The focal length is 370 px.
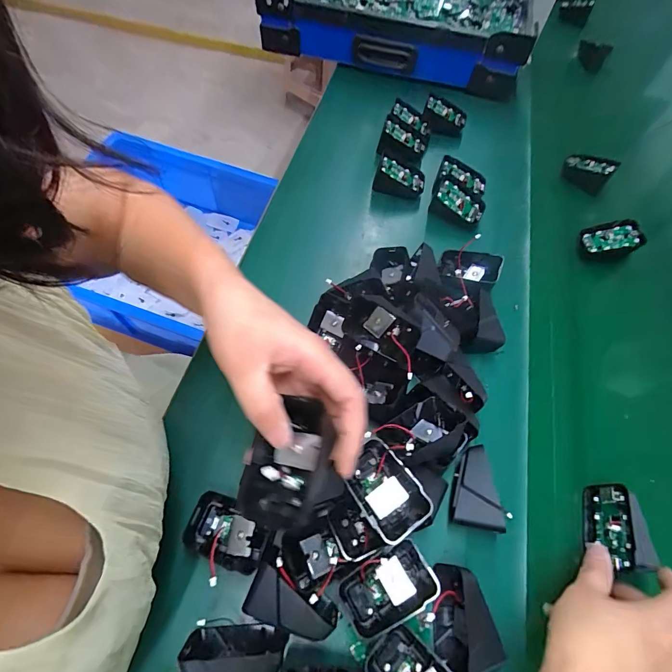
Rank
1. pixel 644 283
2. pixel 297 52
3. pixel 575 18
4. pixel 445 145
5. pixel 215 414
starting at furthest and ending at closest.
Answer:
pixel 644 283
pixel 575 18
pixel 297 52
pixel 445 145
pixel 215 414

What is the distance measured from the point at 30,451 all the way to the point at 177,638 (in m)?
0.210

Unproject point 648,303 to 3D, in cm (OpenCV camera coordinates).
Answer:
(101.2, -10.5, 120.3)

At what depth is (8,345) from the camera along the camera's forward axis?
0.171 meters

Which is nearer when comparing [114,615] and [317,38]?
[114,615]

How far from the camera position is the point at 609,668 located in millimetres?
212

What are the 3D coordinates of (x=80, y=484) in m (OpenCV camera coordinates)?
(-0.123, 0.071, 0.179)

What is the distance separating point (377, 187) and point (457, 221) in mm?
120

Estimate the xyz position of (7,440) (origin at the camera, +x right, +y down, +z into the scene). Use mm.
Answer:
(-142, 45, 160)

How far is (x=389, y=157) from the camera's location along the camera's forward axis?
19.63 inches

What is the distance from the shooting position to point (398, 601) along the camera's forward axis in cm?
28.2

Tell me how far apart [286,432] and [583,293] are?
1413 mm

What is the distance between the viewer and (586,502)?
352 mm

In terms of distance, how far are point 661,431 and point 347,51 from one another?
1.464 metres

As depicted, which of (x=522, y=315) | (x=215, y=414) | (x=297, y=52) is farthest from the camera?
(x=297, y=52)

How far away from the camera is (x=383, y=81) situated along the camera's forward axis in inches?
26.91

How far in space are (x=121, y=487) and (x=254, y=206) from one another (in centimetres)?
73.1

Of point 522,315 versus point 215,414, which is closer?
point 215,414

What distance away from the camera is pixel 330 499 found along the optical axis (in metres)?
0.302

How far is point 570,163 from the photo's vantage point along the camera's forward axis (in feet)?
1.858

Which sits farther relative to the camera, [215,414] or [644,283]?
[644,283]

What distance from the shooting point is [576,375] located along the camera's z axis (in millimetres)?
1400

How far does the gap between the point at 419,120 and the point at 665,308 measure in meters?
1.137
